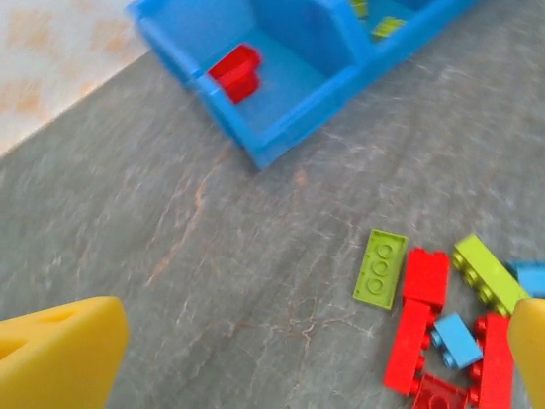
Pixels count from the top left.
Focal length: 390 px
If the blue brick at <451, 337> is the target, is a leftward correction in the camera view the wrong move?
yes
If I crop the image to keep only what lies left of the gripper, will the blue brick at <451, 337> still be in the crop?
no
